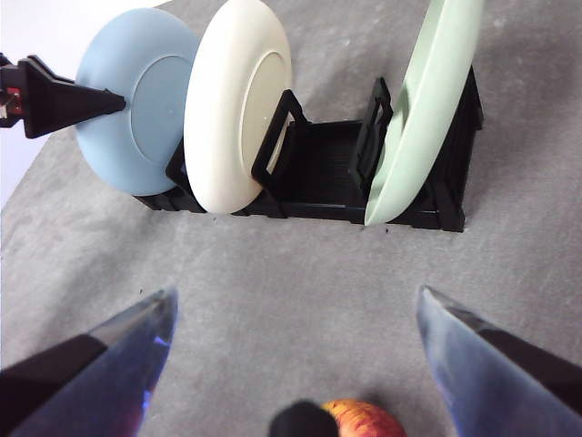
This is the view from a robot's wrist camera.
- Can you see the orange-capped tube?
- no
- What depth would a depth sensor at the camera report for the apple in inches?
- around 9.7 inches
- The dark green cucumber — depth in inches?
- I'd need a view that shows the dark green cucumber, and this one doesn't.
